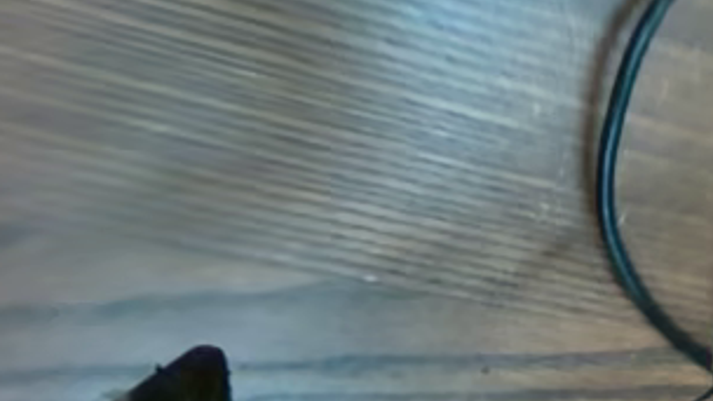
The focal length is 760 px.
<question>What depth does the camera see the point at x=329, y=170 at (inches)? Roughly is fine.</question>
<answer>8</answer>
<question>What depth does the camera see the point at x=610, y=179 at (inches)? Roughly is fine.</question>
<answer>8</answer>
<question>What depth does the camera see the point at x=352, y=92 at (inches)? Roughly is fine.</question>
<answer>8</answer>
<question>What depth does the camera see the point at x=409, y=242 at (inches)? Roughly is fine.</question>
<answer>8</answer>
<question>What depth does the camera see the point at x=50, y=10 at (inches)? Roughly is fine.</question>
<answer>7</answer>
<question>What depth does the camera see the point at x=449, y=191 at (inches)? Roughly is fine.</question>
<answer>8</answer>
